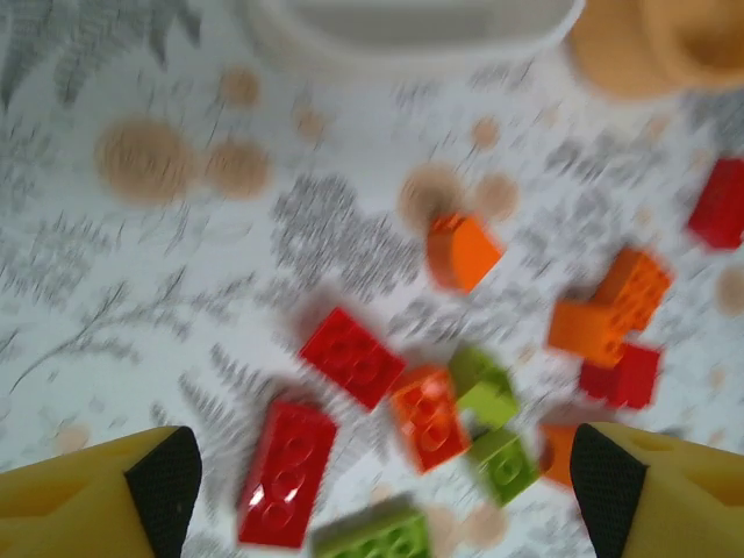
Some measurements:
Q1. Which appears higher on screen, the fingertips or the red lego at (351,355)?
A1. The red lego at (351,355)

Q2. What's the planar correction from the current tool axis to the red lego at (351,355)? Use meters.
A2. 0.014 m left and 0.057 m down

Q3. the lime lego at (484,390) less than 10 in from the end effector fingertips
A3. Yes

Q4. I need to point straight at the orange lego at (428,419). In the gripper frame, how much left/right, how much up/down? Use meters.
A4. 0.025 m right and 0.096 m down

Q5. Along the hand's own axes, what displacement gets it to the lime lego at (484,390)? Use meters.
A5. 0.053 m right, 0.079 m down and 0.114 m forward

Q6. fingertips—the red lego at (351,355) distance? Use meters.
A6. About 0.128 m

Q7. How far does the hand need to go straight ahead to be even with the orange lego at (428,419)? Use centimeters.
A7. About 11.1 cm

